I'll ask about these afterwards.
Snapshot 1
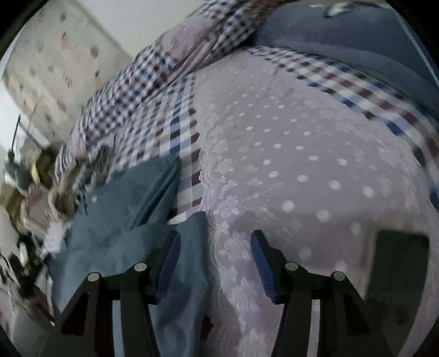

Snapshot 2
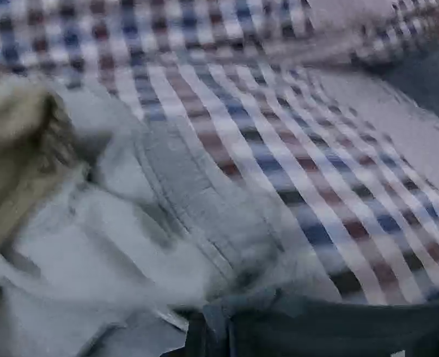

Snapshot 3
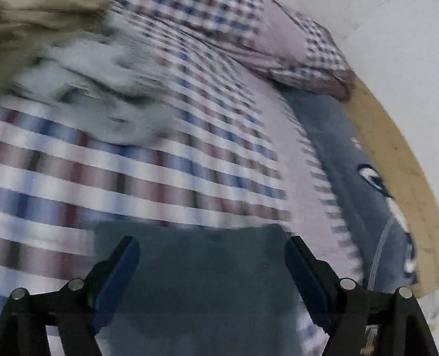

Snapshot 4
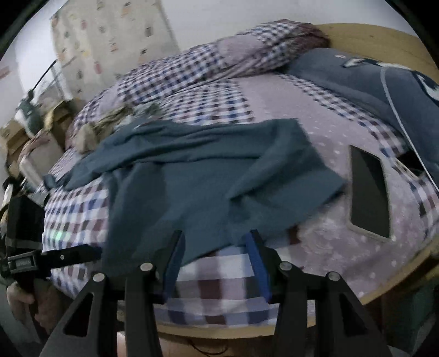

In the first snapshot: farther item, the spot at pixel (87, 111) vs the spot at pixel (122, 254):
The spot at pixel (87, 111)
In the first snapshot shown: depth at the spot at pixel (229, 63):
47.5 centimetres
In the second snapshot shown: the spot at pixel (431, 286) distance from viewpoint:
26.0 centimetres
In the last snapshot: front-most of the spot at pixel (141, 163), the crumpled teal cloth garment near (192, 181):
The crumpled teal cloth garment near (192, 181)
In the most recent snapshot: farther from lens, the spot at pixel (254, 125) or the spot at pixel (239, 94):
The spot at pixel (239, 94)
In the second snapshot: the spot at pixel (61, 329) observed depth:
14.2 centimetres
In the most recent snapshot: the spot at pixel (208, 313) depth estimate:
14.7 centimetres
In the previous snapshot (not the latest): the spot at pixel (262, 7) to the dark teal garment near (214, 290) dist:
81.3 centimetres
